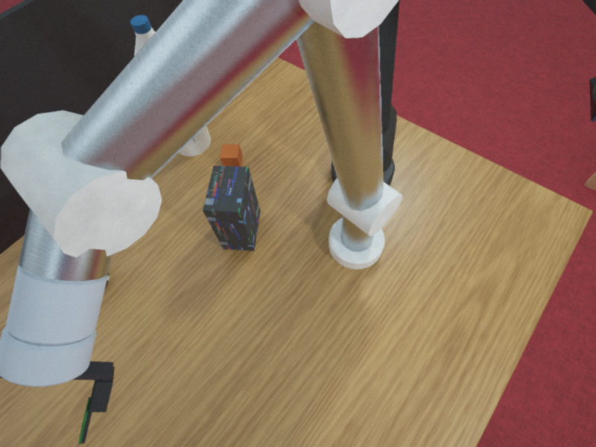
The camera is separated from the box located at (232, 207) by 62.8 centimeters.
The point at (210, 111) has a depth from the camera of 25.3 centimeters.
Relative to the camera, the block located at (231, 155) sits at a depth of 83.4 centimeters.
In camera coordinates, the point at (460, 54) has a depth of 223.4 centimeters.
